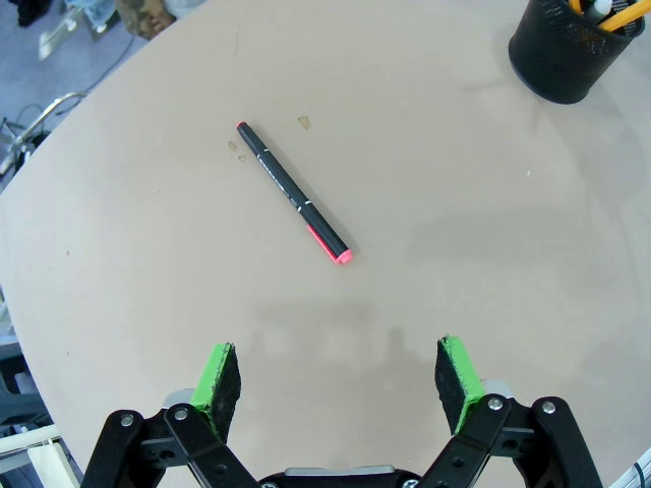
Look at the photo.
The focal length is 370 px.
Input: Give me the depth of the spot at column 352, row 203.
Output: Around 253 millimeters
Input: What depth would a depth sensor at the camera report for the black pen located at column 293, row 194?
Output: Around 252 millimeters
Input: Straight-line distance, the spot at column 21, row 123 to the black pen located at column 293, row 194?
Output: Around 2160 millimeters
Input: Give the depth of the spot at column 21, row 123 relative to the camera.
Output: Around 1459 millimeters
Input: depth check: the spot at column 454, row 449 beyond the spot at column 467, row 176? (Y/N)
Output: N
